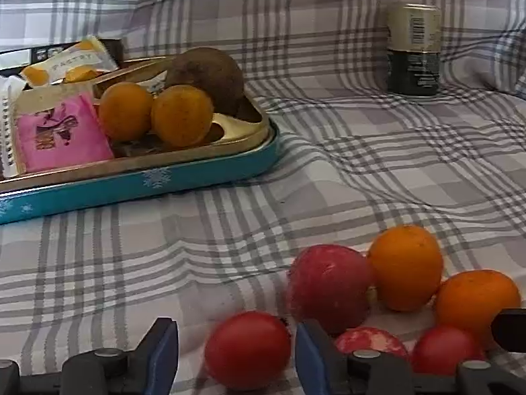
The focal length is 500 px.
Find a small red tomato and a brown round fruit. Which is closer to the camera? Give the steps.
Small red tomato: pixel (247, 349), depth ≈ 18.8 cm
Brown round fruit: pixel (213, 77), depth ≈ 33.6 cm
Depths: 18.8 < 33.6
Closer to the camera: small red tomato
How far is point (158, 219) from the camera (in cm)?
29.3
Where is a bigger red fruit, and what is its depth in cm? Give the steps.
Location: (329, 287)
Edge pixels: (287, 283), (369, 294)
Apparent size = √((369 - 287)² + (294 - 283)²) = 83 px
Actual size ≈ 3.6 cm
Distance = focal length × actual size / apparent size = 500 × 3.6 / 83 = 21.7 cm
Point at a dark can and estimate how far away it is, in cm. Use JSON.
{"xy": [414, 50], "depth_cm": 45.3}
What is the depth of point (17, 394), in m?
0.085
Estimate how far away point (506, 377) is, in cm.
8.4
